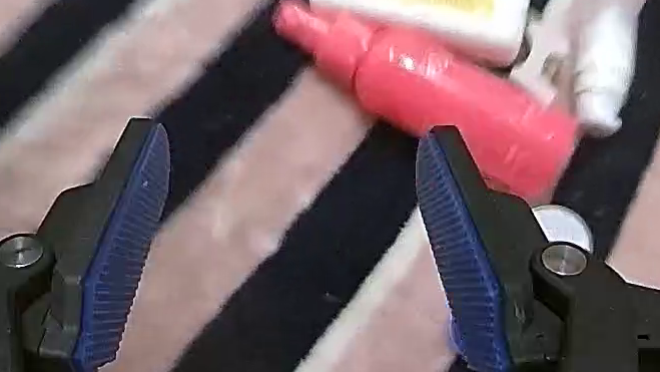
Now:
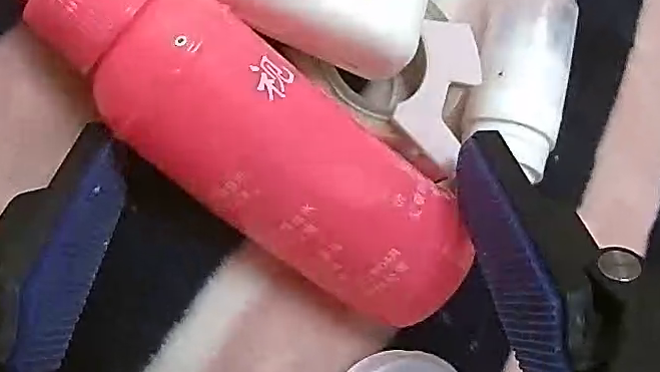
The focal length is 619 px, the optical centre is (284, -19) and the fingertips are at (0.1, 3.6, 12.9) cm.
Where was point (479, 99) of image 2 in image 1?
[570, 69]
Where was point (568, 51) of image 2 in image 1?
[635, 31]
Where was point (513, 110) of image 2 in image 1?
[593, 76]
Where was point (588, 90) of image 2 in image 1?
out of view
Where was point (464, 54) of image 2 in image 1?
[555, 43]
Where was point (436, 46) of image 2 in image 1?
[537, 41]
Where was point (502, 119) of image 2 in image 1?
[585, 83]
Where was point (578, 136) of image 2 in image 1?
out of view
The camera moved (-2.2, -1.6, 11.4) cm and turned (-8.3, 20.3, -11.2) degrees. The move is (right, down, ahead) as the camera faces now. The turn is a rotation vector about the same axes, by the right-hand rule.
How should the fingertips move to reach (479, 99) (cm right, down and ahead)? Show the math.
Match in image 1: (570, 69)
Lens distortion: too large to triangulate
Estimated depth ≈ 13.9 cm
Right of the camera ≈ 4.6 cm
Down from the camera ≈ 2.8 cm
From the fingertips = (right, down, depth) − fingertips = (4.6, 2.8, 13.9) − (0.1, 3.6, 12.9) = (4.5, -0.8, 1.0) cm
Would closing now pinch that exact spot? maybe
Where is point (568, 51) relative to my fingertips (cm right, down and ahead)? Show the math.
Match in image 1: (635, 31)
Lens distortion: too large to triangulate
Estimated depth ≈ 14.8 cm
Right of the camera ≈ 7.4 cm
Down from the camera ≈ 1.8 cm
From the fingertips = (right, down, depth) − fingertips = (7.4, 1.8, 14.8) − (0.1, 3.6, 12.9) = (7.3, -1.8, 1.9) cm
Would closing now pinch that exact spot? no
